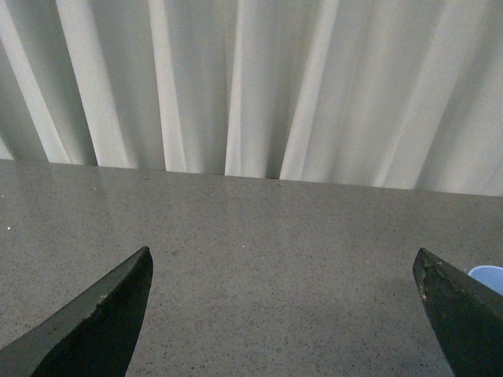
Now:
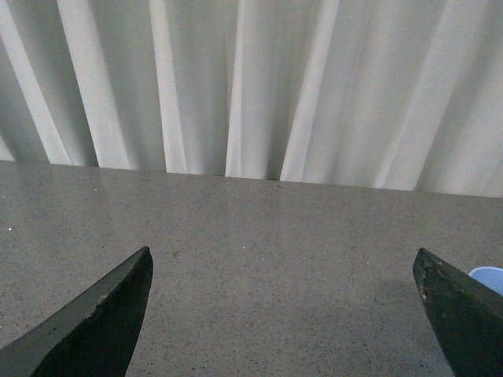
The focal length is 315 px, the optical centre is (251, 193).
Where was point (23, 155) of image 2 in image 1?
[23, 154]
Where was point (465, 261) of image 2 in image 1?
[465, 260]
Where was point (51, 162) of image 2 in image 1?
[50, 161]
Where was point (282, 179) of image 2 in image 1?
[282, 178]
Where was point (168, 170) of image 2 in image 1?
[167, 169]
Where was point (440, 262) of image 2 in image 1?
on the gripper
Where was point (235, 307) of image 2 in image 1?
[234, 306]
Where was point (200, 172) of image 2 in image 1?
[200, 171]
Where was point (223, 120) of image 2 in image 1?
[223, 119]
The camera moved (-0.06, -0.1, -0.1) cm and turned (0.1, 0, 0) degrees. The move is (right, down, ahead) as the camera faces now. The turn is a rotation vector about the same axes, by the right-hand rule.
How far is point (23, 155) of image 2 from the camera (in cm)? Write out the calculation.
Same point in image 1: (23, 154)
Lens distortion: small
With the camera's turn undone = (23, 154) rotated by (-0.1, 0, 0) degrees = (23, 155)
Disparity in x = 23 - 23 = 0 px, too small to triangulate
Depth ~ 74.6 cm
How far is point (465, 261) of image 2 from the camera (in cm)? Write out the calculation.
Same point in image 1: (465, 260)
Lens distortion: small
With the camera's turn undone = (465, 260) rotated by (-0.1, 0, 0) degrees = (465, 261)
Disparity in x = 465 - 465 = 0 px, too small to triangulate
Depth ~ 46.9 cm
